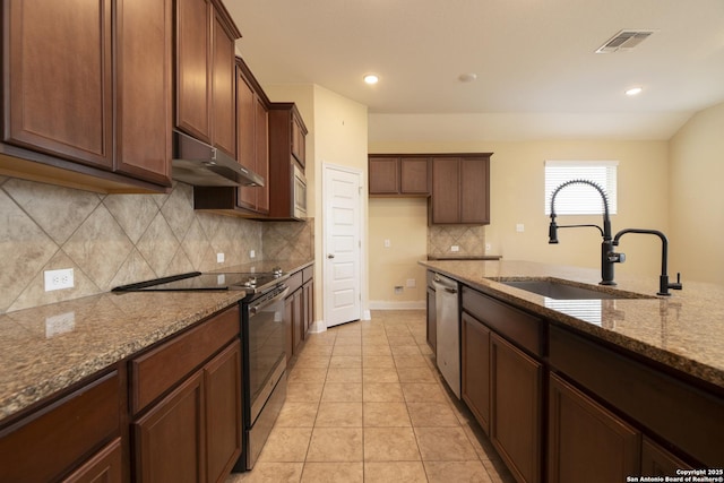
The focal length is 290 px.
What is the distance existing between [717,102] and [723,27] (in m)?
2.36

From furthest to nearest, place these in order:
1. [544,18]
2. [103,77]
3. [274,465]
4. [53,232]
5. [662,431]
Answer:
1. [544,18]
2. [274,465]
3. [53,232]
4. [103,77]
5. [662,431]

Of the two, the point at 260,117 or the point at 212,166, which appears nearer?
the point at 212,166

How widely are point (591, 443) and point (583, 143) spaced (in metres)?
5.77

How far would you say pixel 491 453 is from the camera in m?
1.58

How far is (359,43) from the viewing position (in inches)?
112

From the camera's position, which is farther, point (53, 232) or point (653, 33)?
point (653, 33)

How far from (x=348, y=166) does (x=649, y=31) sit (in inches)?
127

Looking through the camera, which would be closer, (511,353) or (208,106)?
(511,353)

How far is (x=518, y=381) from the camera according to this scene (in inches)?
47.5

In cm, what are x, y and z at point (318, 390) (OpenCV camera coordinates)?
(-33, 113, 222)

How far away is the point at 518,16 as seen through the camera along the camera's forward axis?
2.50 m

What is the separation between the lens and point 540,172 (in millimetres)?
5039

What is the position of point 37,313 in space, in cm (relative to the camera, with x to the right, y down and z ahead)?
(-111, 25, 101)

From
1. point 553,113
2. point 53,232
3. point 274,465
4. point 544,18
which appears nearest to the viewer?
point 53,232

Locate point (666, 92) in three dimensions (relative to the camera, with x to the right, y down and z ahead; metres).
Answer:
(4.02, -1.97, 3.88)

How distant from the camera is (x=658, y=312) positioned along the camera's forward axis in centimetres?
89

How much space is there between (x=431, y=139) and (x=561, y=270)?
11.5ft

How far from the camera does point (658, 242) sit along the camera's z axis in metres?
5.16

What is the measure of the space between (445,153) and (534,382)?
423cm

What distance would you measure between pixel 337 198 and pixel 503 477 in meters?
3.11

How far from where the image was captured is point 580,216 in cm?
502

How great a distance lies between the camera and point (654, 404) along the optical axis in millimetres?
656
